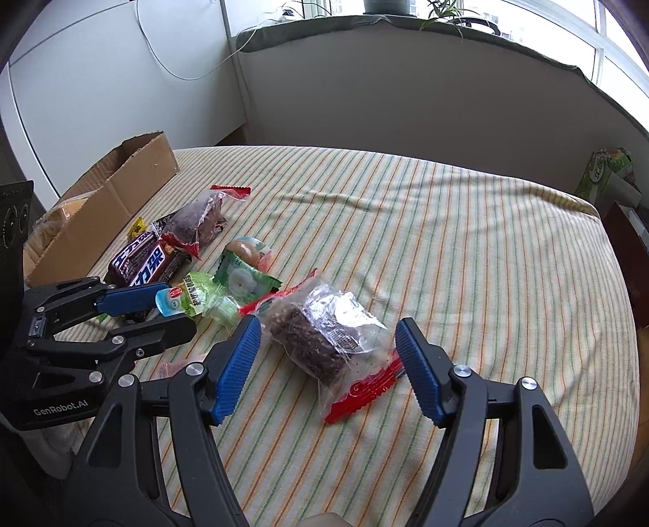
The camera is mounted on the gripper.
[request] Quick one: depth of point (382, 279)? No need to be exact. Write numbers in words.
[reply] sixteen centimetres
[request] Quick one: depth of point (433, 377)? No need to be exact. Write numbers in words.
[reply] seven centimetres
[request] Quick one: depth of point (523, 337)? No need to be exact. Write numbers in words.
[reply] twelve centimetres
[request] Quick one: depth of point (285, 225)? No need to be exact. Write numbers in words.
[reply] twenty centimetres
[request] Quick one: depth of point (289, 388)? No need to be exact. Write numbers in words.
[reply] twelve centimetres
